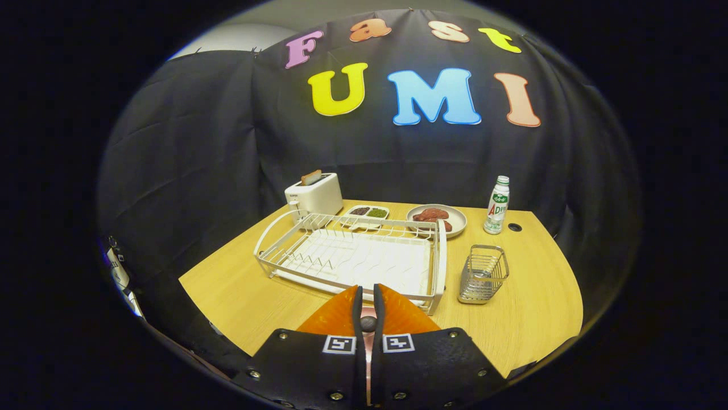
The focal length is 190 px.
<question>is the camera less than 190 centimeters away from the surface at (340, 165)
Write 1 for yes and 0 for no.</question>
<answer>1</answer>
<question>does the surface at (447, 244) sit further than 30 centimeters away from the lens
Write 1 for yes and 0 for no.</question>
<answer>1</answer>
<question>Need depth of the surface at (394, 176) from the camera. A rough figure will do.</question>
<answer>About 77 centimeters.</answer>
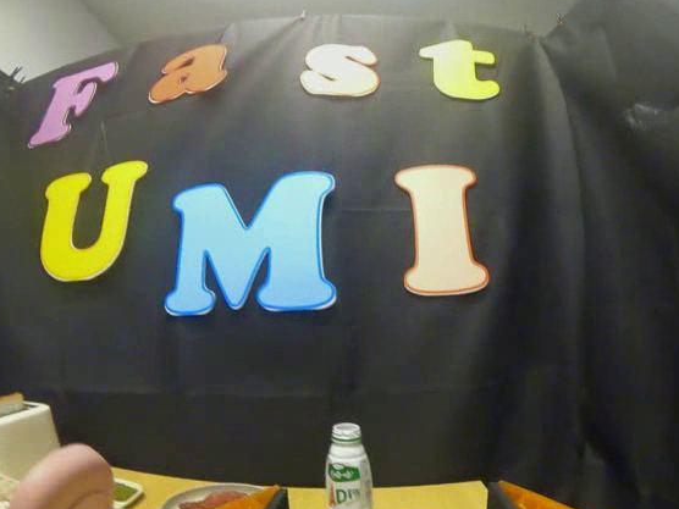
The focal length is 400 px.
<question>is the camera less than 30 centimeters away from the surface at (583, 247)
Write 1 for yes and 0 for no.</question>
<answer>0</answer>
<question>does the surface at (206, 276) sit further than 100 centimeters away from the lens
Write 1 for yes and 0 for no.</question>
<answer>0</answer>
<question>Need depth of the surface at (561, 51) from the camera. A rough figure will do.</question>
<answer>About 79 centimeters.</answer>
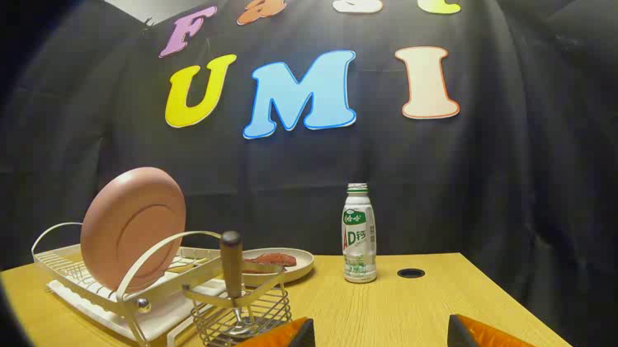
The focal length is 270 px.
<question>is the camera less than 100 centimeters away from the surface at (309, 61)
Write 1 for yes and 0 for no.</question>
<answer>1</answer>
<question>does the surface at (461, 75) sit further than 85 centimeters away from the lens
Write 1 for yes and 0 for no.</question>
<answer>0</answer>
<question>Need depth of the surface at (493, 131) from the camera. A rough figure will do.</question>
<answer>About 60 centimeters.</answer>
